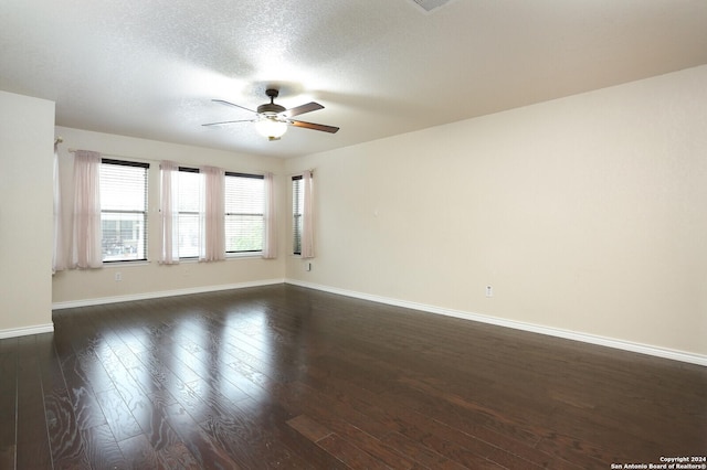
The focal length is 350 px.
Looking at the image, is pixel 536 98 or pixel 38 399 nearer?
pixel 38 399

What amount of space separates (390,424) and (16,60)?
4144mm

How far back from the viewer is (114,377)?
270 centimetres

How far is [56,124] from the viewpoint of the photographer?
15.5 ft

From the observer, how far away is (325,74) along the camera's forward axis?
10.4ft

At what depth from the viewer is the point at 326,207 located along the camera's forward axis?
6.50m

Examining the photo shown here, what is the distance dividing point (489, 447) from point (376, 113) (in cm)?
359

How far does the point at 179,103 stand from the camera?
12.8 ft

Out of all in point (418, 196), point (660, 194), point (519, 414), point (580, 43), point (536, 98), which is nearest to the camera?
point (519, 414)

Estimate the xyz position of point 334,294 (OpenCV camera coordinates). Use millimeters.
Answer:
(-347, 1060, 6215)

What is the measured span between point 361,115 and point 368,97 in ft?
1.97

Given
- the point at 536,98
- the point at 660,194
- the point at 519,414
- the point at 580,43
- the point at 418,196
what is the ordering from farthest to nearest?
the point at 418,196, the point at 536,98, the point at 660,194, the point at 580,43, the point at 519,414

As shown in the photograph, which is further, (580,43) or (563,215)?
(563,215)

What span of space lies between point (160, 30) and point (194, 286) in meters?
4.56

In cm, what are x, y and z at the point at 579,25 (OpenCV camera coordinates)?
(157, -145, 240)

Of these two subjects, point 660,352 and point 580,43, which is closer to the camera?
point 580,43

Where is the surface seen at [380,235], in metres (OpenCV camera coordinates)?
(0.44, 0.01, 5.58)

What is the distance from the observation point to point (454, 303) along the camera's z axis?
464cm

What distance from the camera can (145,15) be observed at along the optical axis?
7.62 feet

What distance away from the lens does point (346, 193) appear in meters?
6.12

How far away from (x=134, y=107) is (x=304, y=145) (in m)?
2.57

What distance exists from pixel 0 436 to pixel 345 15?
326 cm

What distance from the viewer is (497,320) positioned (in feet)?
13.9
